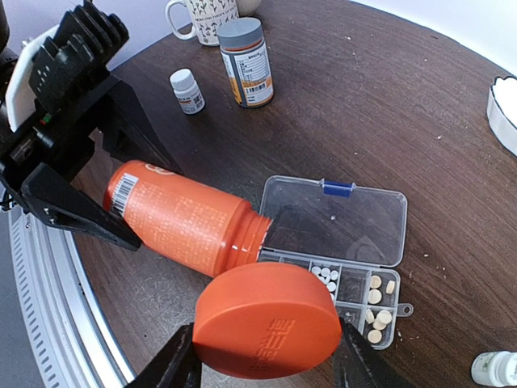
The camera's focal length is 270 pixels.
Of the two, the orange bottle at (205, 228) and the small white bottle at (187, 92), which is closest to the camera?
the orange bottle

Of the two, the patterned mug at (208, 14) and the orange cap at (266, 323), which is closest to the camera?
the orange cap

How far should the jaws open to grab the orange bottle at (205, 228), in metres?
0.047 m

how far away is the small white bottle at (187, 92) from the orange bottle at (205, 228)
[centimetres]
24.7 cm

